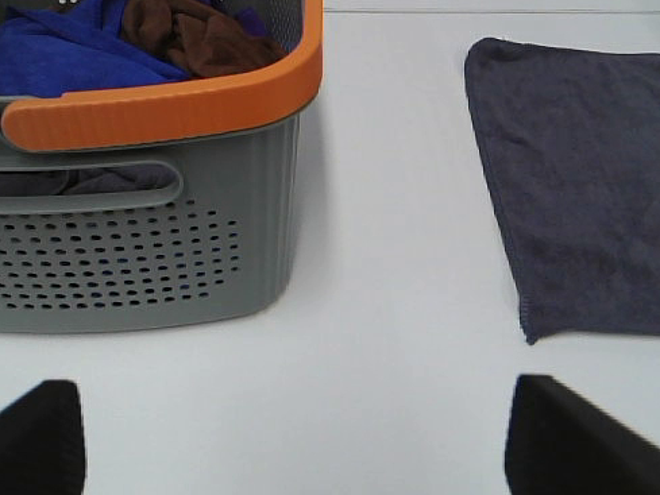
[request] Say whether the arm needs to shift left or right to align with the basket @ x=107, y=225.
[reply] Left.
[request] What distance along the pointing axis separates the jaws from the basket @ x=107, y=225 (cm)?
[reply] Approximately 22.6 cm.
